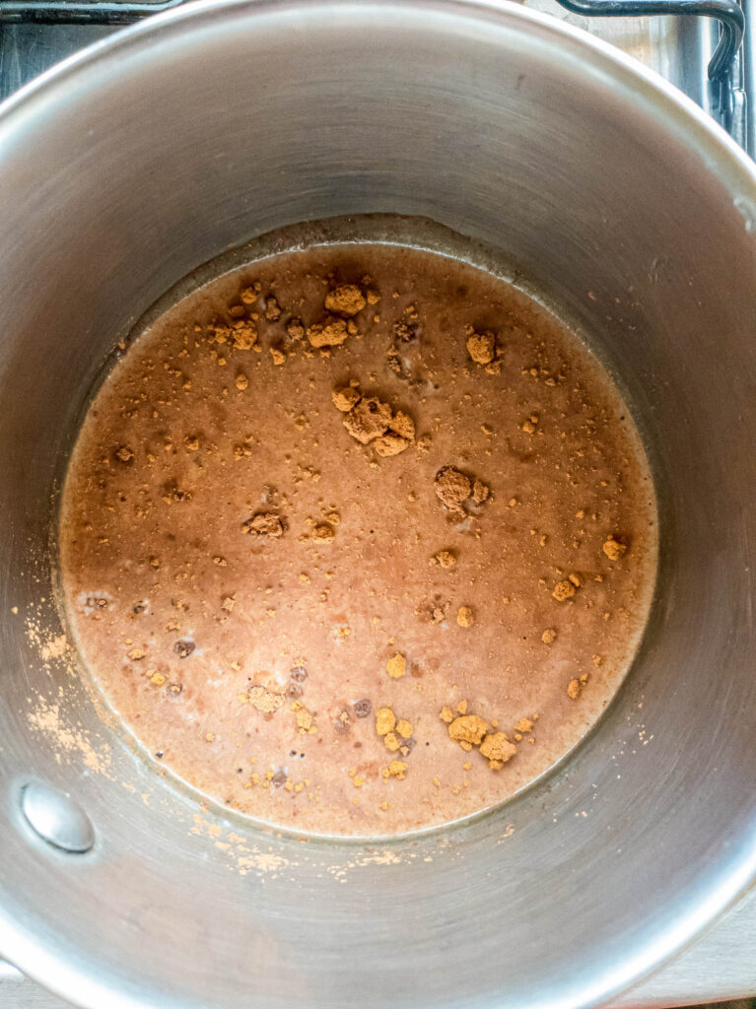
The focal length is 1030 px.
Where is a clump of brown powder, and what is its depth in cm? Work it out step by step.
Position in the image: (375, 421)
Endpoints: (333, 392), (409, 445)
Apparent size = √((409 − 333)² + (445 − 392)²) = 93 px
Physical size ≈ 2.2 cm
Depth = focal length × physical size / apparent size = 1030 × 2.2 / 93 = 24.4 cm
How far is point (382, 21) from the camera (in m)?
0.187
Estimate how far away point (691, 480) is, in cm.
23.3
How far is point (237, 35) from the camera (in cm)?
18.5
